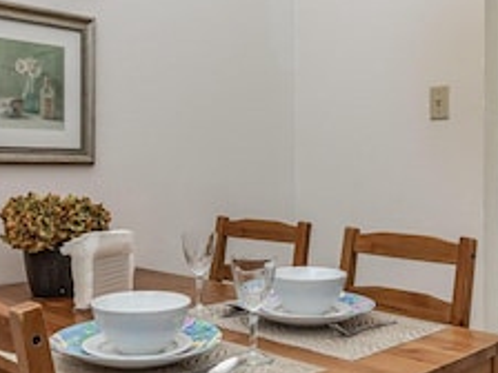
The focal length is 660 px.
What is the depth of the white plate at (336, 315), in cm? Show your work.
Endpoints: (259, 316), (375, 305)
True size ≈ 23.4 cm
Size in the image = √((375 - 259)² + (316 - 305)²) = 117 px
Depth = focal length · true size / size in the image = 660 · 23.4 / 117 = 132.0 cm
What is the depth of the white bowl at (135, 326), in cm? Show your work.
Endpoints: (90, 309), (189, 309)
True size ≈ 15.5 cm
Size in the image = 189 - 90 = 99 px
Depth = focal length · true size / size in the image = 660 · 15.5 / 99 = 103.3 cm
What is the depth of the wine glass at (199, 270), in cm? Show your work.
Endpoints: (195, 237), (195, 309)
True size ≈ 15.5 cm
Size in the image = 309 - 237 = 72 px
Depth = focal length · true size / size in the image = 660 · 15.5 / 72 = 142.1 cm
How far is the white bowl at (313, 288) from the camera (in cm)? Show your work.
Endpoints: (272, 290), (343, 290)
True size ≈ 14.2 cm
Size in the image = 343 - 272 = 71 px
Depth = focal length · true size / size in the image = 660 · 14.2 / 71 = 132.0 cm
